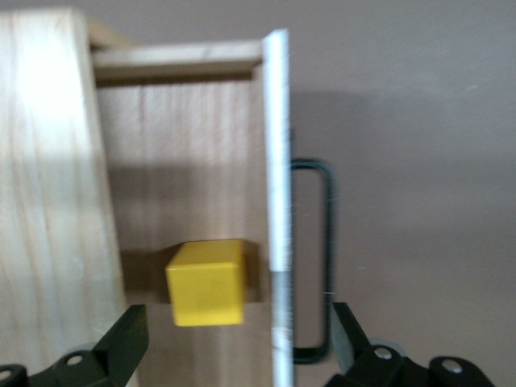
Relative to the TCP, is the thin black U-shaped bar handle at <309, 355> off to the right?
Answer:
Yes
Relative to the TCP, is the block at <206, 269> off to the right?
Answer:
No
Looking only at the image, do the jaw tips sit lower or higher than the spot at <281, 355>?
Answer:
Higher
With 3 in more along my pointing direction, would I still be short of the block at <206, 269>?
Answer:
No
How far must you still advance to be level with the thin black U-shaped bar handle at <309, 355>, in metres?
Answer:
Around 0.081 m
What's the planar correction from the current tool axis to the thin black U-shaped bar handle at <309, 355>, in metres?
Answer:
Right 0.052 m, then down 0.082 m
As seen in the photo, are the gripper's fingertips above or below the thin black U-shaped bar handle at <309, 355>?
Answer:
Above
